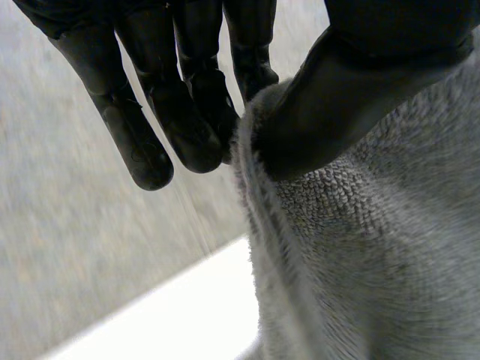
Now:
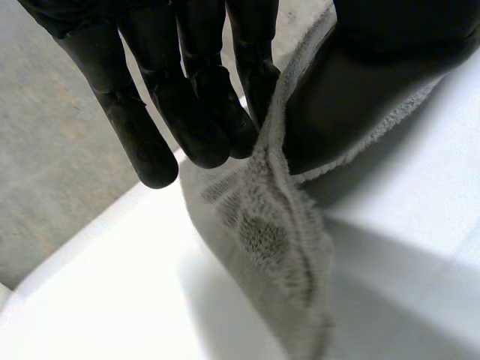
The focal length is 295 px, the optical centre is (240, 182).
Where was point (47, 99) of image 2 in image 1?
[15, 240]
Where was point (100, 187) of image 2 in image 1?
[35, 338]
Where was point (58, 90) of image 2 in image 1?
[30, 232]
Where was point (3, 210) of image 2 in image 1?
out of view
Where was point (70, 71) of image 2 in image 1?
[49, 216]
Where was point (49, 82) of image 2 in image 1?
[24, 224]
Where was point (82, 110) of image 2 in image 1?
[46, 254]
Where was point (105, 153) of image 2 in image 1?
[55, 300]
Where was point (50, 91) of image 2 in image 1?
[21, 233]
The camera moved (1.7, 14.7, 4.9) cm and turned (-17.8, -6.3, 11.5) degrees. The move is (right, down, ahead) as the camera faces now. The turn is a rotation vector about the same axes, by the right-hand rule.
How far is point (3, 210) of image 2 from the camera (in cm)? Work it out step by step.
Same point in image 1: out of view, so can't triangulate
Depth ≈ 49.3 cm
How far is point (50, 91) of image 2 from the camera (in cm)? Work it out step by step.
Same point in image 1: (21, 233)
Lens distortion: small
With the camera's turn undone = (21, 233) rotated by (17.8, 6.3, -11.5) degrees = (76, 177)
Parallax in y = 177 - 91 = 86 px
Pixels from centre = 177 - 182 = -5 px
Depth = (focal length · move down - pixels from centre · move ahead) / parallax = (295 · 14.7 - (-5) · 4.9) / 86 = (4336.5 - (-24.5)) / 86 = 4361 / 86 = 50.7 cm
